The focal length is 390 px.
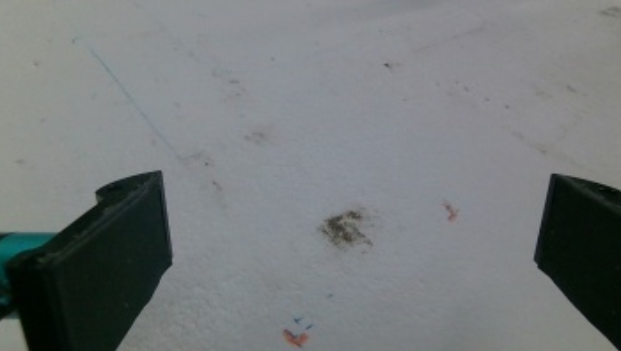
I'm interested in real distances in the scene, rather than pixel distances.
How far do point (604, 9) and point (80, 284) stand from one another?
0.58m

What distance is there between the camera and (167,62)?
255 mm

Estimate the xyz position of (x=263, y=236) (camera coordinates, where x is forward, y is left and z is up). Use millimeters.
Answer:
(169, 20, -27)

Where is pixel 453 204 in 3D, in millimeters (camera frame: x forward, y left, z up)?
(194, -72, -15)

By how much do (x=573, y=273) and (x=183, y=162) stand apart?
167mm

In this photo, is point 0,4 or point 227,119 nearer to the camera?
point 227,119

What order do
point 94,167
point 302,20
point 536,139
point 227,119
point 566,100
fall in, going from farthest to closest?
point 302,20 > point 566,100 > point 536,139 > point 227,119 > point 94,167

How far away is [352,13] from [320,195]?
0.739 feet

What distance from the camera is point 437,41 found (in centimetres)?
32.5

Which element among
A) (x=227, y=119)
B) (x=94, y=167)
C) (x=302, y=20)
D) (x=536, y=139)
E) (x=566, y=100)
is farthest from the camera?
(x=302, y=20)

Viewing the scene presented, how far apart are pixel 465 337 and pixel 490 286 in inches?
1.12

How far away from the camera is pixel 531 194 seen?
207 mm

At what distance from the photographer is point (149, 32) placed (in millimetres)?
280

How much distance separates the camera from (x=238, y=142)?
8.20 inches

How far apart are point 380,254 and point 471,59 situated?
0.22m

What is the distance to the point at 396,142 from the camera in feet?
0.73

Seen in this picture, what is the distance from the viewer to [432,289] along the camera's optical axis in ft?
0.52

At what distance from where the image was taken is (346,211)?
18.3 cm

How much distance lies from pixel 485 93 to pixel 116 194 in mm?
264

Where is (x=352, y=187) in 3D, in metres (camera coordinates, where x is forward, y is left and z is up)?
(0.195, -0.021, -0.006)

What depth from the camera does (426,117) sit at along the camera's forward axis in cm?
24.5

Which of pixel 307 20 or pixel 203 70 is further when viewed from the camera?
pixel 307 20

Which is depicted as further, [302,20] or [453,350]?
[302,20]
